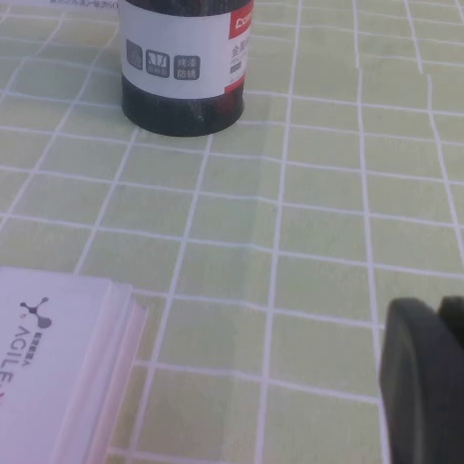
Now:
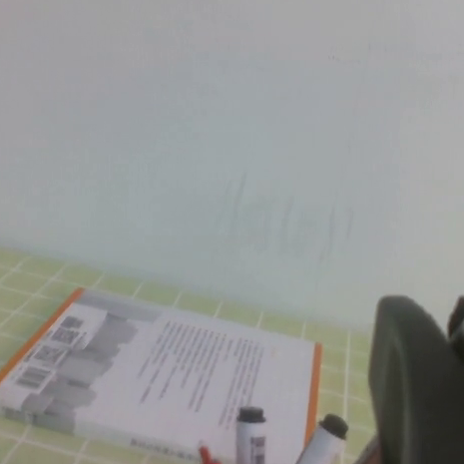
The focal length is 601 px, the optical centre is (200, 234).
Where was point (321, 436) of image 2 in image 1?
out of view
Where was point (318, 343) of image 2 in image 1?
out of view
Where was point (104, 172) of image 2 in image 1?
out of view
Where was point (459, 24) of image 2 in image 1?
out of view
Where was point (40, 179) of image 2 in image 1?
out of view
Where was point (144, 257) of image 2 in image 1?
out of view
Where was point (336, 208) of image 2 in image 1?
out of view
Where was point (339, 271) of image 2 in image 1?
out of view
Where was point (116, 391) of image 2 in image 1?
out of view
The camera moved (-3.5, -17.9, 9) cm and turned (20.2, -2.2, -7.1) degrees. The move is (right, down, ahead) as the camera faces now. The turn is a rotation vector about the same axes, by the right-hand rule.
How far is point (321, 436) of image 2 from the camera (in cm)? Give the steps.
In image 1: out of view, so can't triangulate
Depth ≈ 31.4 cm
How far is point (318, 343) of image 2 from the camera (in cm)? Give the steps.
In image 1: out of view, so can't triangulate
Depth ≈ 60.4 cm
